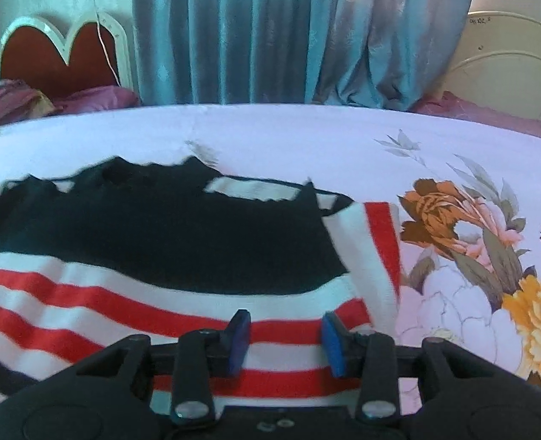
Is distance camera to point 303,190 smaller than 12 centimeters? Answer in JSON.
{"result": false}
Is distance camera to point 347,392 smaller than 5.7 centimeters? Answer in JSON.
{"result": false}
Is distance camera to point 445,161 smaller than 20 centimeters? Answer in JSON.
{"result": false}
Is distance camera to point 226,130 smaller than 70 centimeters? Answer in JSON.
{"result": true}
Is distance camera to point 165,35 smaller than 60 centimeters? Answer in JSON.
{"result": false}
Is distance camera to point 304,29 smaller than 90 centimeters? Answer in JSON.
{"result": false}
